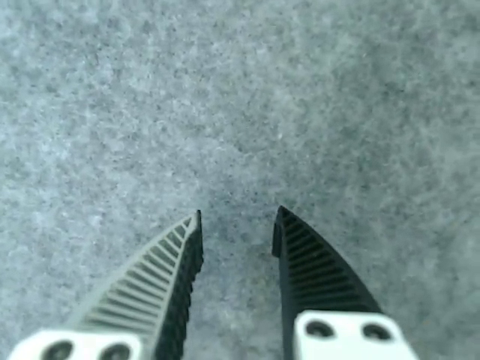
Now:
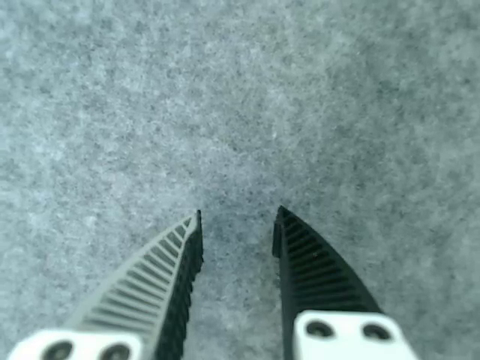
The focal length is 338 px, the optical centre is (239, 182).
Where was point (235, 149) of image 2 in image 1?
[240, 150]
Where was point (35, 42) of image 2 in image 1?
[42, 41]
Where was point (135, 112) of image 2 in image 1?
[141, 111]
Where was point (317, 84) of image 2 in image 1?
[323, 85]
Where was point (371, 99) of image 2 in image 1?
[377, 100]
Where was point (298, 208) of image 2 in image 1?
[302, 209]
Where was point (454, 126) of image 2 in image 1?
[460, 128]
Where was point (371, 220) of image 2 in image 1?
[376, 222]
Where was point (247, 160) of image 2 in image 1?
[252, 160]
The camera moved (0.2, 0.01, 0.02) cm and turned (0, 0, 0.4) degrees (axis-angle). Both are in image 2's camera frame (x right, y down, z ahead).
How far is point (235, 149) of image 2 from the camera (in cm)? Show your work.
Same point in image 1: (240, 150)
Lens distortion: small
With the camera's turn undone = (240, 150) rotated by (0, 0, -0.4) degrees = (240, 150)
Shift in x = 240 - 235 = 5 px, too small to triangulate
Depth ≈ 12.0 cm
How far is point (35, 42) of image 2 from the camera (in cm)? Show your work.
Same point in image 1: (42, 41)
Lens distortion: small
With the camera's turn undone = (42, 41) rotated by (0, 0, -0.4) degrees = (41, 42)
Shift in x = 41 - 35 = 6 px, too small to triangulate
Depth ≈ 10.9 cm
